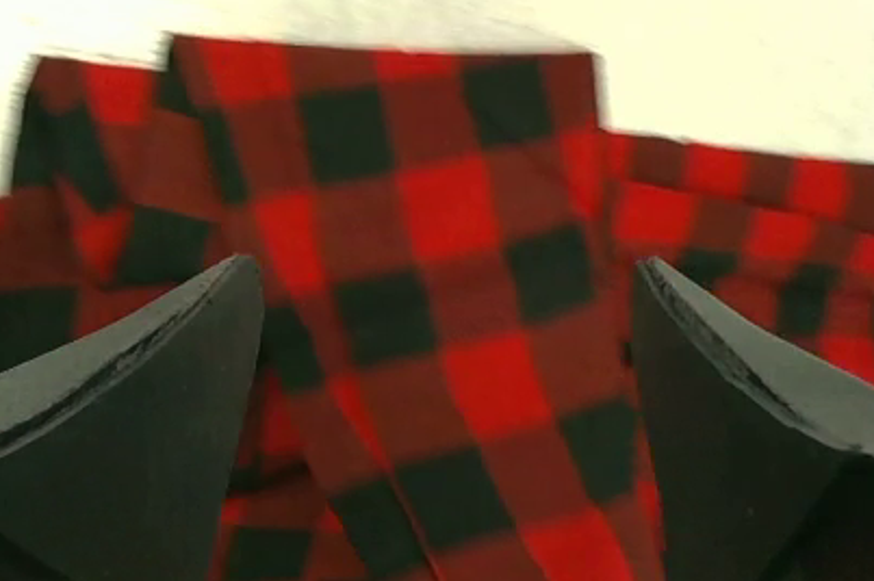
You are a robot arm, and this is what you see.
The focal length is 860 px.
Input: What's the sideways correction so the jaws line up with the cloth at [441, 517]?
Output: 10 mm left
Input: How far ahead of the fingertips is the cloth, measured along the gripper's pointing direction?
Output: roughly 31 mm
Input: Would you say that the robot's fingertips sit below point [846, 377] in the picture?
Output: no
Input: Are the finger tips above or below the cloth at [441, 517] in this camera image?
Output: above
